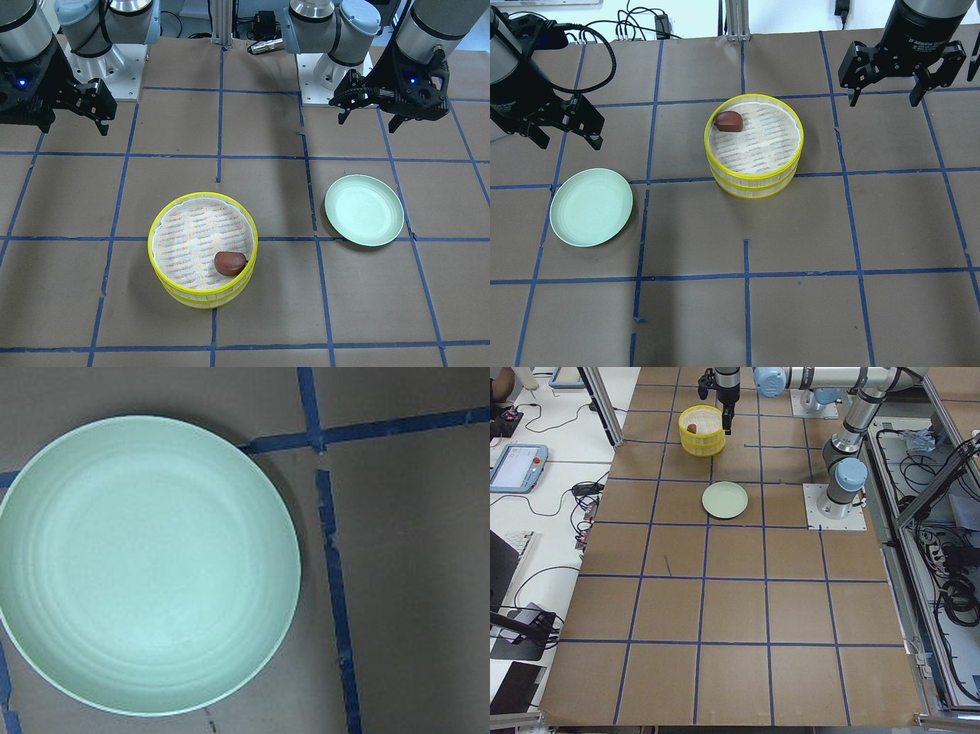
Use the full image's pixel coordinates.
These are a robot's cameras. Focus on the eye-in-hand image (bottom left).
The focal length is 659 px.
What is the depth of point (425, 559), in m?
0.474
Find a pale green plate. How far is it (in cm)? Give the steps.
Position in the image: (145, 567)
Endpoints: (144, 416), (144, 716)
Size in the image = 716 - 416 = 300 px
Physical size ≈ 20.2 cm
Depth = focal length * physical size / size in the image = 659 * 20.2 / 300 = 44.4 cm
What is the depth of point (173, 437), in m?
0.429
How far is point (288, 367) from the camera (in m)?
0.443
